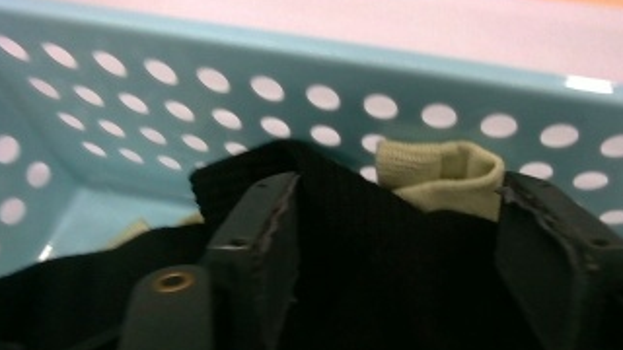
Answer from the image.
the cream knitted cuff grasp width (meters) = 0.016
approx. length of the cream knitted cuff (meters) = 0.029
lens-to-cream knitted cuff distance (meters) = 0.102
